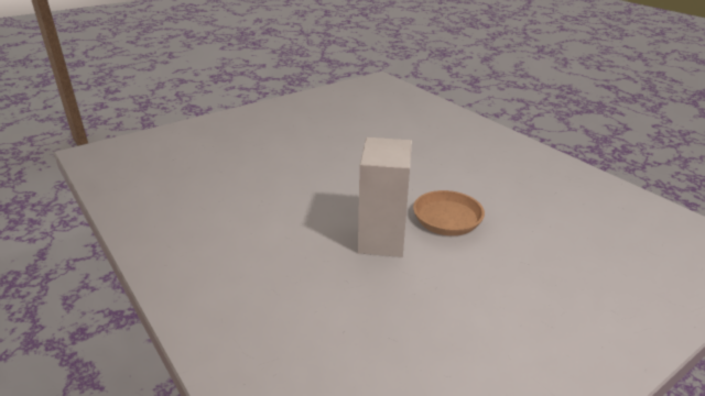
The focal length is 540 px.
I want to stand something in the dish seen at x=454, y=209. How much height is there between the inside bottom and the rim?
0.4 inches
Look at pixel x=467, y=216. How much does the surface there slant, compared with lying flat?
1 deg
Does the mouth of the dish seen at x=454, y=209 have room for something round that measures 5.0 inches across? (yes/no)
no
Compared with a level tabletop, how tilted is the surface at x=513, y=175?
0 deg
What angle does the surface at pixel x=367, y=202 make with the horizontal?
90 deg
